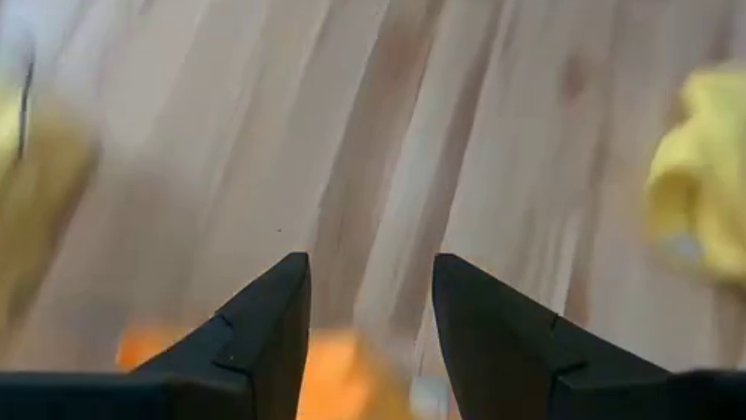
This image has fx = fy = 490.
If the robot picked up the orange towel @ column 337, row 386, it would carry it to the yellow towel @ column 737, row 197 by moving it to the right in the frame.
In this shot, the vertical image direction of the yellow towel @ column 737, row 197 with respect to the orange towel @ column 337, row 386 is up.
